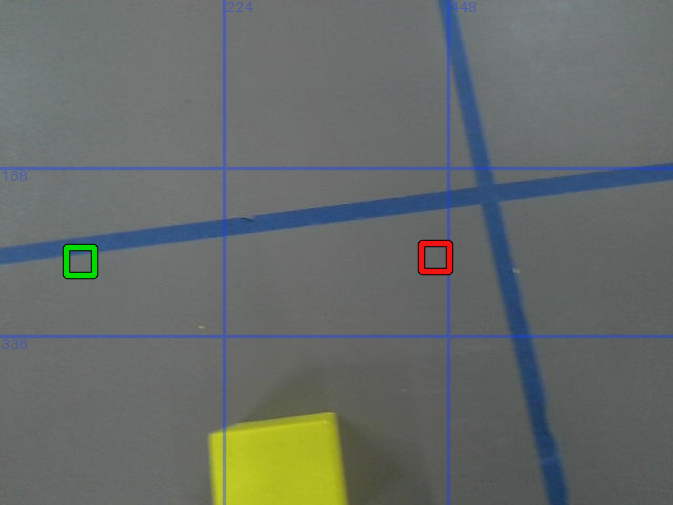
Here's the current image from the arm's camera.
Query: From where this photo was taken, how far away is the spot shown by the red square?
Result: About 0.257 m
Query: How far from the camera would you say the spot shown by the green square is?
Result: About 0.271 m
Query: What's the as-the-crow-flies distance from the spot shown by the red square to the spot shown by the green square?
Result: About 0.195 m
